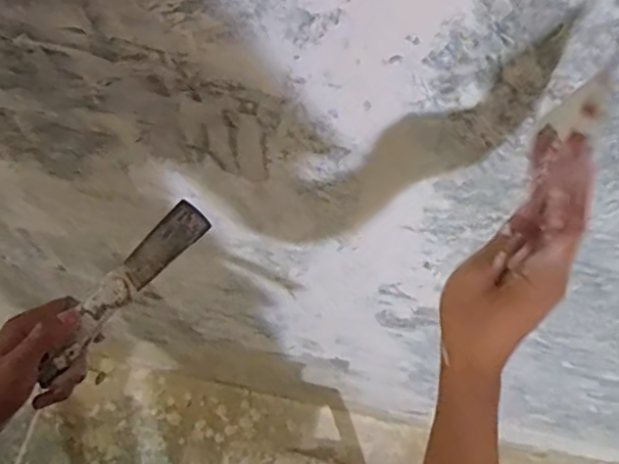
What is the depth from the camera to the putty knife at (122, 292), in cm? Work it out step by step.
Edges: (200, 211), (39, 373)
True size across the view ≈ 19.8 cm
Size in pixels = √((200 - 39)² + (373 - 211)²) = 228 px
Focal length ≈ 630 px
Distance from the camera = focal length · true size / size in pixels = 630 · 19.8 / 228 = 54.7 cm
